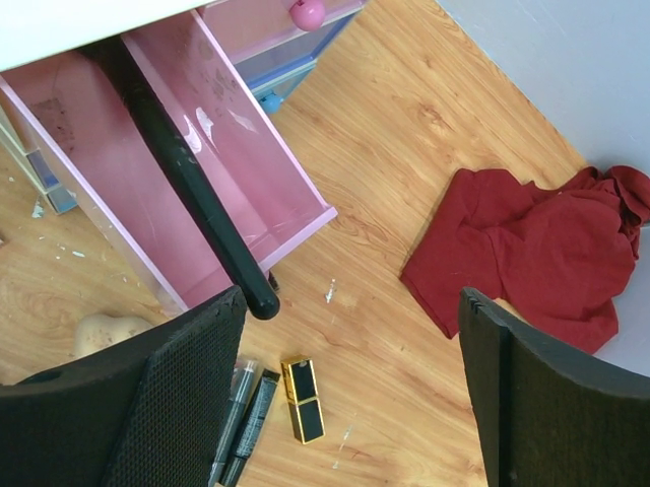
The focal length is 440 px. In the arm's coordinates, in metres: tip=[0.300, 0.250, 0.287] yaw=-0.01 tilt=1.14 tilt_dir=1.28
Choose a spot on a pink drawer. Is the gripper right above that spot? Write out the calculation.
Pink drawer: pixel (58, 91)
Going straight down, the gripper lands at: (202, 314)
Offset right in the image ≈ -0.102 m
Offset up in the image ≈ 0.095 m
Image right, in the arm's axes = (cos(yaw), sin(yaw)) = (cos(-0.01), sin(-0.01)) = (1.000, -0.010)
Image up, in the arm's axes = (-sin(yaw), cos(yaw)) = (0.010, 1.000)
Move = offset right · image right + offset up · image up = -0.102 · (1.000, -0.010) + 0.095 · (0.010, 1.000) = (-0.101, 0.096) m
Goal = tip + move = (0.300, 0.250) + (-0.101, 0.096) = (0.199, 0.346) m
Length of the move = √((-0.101)² + 0.096²) = 0.139 m
Lined up (within 0.02 m)? 0.139 ≥ 0.02, so no
